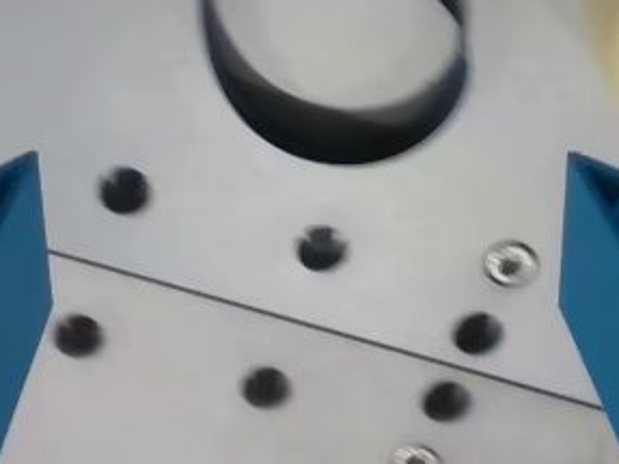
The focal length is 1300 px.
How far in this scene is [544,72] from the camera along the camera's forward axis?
1.411 feet

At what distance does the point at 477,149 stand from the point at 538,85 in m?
0.030

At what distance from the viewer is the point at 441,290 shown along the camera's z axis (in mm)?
470

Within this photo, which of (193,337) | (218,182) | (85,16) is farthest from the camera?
(193,337)

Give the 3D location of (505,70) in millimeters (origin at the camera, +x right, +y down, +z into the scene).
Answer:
(65, -54, 430)

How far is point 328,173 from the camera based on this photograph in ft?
1.465

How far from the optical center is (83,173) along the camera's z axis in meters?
0.446

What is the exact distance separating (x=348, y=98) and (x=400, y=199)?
0.042 meters

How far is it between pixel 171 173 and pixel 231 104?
39 millimetres

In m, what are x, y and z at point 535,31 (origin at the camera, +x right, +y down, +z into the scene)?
(0.074, -0.066, 0.424)

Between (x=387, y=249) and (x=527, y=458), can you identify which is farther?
(x=527, y=458)

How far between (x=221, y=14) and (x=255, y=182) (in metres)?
0.062

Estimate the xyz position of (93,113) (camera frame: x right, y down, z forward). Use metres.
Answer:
(-0.072, -0.040, 0.436)

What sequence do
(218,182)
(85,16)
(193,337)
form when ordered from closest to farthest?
(85,16), (218,182), (193,337)

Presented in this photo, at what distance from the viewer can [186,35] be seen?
422 mm

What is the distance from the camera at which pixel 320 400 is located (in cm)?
49.1

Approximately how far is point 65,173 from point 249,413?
4.62 inches

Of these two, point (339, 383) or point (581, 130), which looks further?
point (339, 383)

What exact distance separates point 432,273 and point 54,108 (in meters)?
0.144

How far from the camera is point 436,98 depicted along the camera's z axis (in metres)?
0.434

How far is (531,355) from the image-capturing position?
1.584 ft

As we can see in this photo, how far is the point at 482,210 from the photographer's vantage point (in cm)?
45.4

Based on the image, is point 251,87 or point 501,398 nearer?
point 251,87
